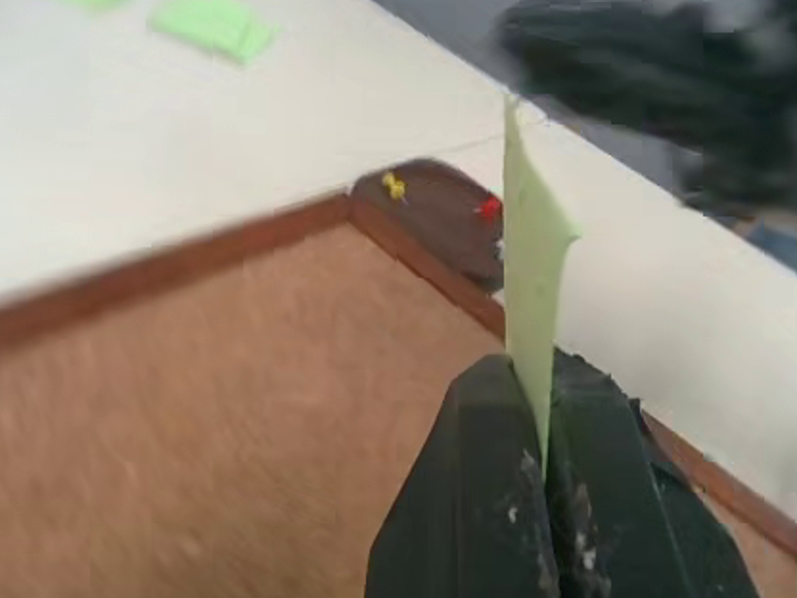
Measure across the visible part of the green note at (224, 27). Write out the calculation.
Actual size: about 7.2 cm
Opposite edges: (167, 3), (266, 45)
Apparent size = sqrt((266 - 167)^2 + (45 - 3)^2) = 108 px
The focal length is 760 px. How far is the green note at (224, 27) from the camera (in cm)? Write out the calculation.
Depth = focal length * actual size / apparent size = 760 * 7.2 / 108 = 50.7 cm
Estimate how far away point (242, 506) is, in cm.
20.7
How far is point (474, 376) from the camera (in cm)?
8.2
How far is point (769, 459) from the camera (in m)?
0.373
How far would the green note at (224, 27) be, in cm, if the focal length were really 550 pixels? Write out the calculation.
Depth = focal length * actual size / apparent size = 550 * 7.2 / 108 = 36.7 cm
